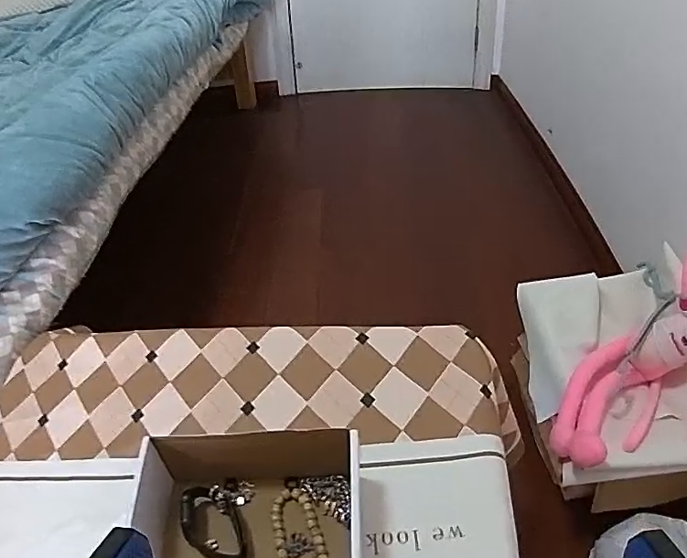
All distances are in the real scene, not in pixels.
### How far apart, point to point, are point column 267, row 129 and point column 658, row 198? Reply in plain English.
Estimated: 60.1 inches.

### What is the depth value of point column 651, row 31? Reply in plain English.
Estimated at 38.9 inches.

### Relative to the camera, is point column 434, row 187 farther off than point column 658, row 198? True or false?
true

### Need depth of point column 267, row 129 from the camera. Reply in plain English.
It's about 85.5 inches away.

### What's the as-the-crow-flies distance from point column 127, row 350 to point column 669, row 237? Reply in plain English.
About 39.4 inches.

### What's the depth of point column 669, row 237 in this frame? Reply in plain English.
39.7 inches from the camera.

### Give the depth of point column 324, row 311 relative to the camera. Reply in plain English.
Depth: 52.3 inches.

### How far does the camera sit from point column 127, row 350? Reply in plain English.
The depth is 24.6 inches.

